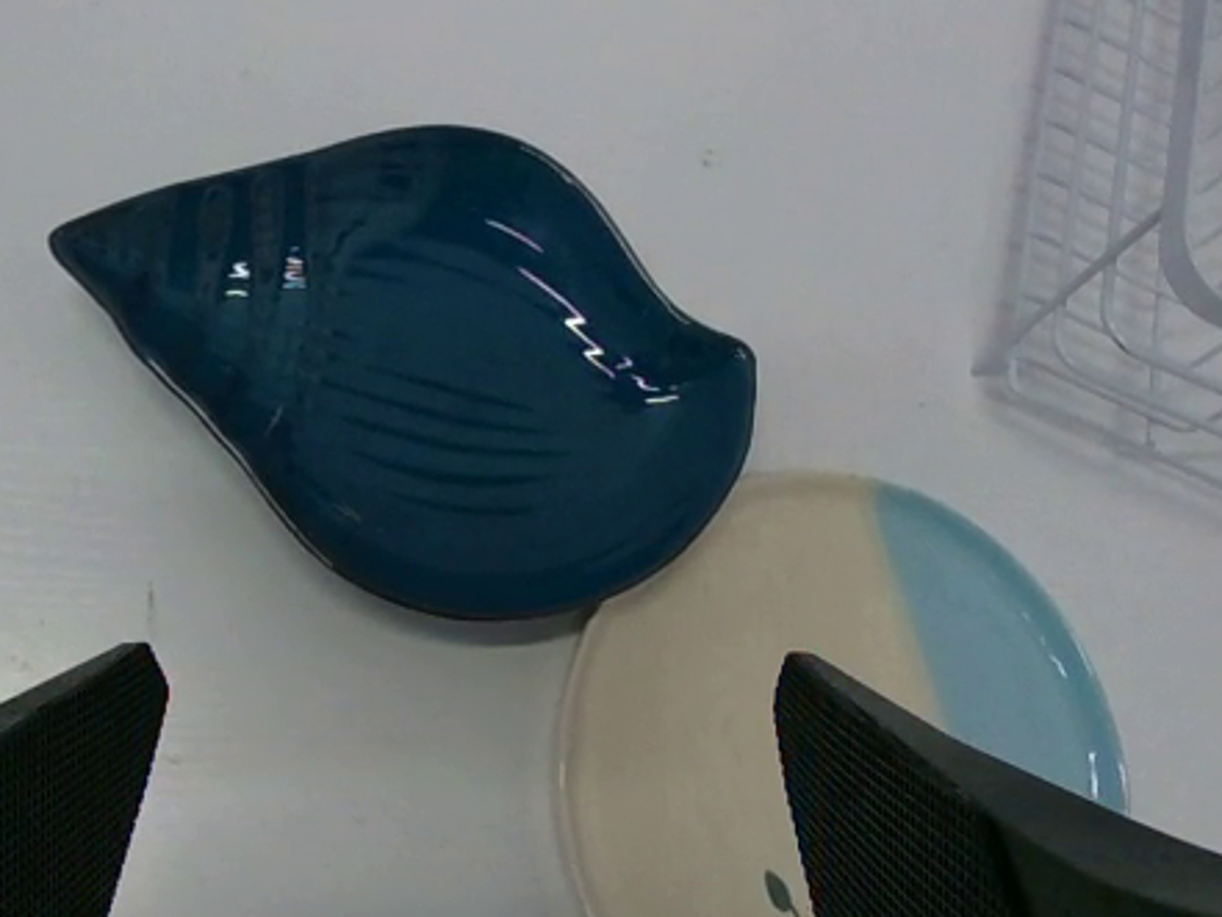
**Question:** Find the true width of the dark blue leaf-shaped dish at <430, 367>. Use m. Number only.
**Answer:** 0.174

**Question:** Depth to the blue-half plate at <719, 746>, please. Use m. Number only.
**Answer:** 0.348

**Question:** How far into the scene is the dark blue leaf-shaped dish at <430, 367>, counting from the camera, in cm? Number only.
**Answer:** 34.4

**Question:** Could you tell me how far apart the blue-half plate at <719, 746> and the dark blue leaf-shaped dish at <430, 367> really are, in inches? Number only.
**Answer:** 6.0

